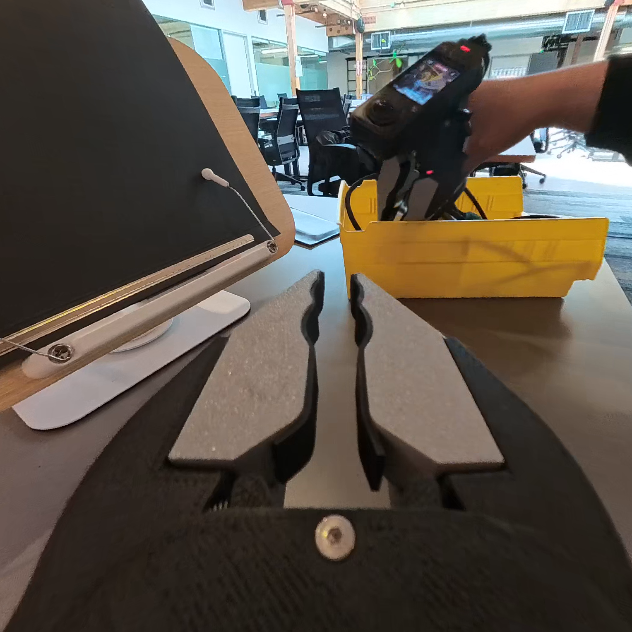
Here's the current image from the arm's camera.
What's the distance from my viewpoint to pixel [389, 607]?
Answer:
about 4.4 cm
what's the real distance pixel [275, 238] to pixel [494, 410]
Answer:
about 32.4 cm
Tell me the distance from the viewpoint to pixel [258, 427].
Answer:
about 7.2 cm
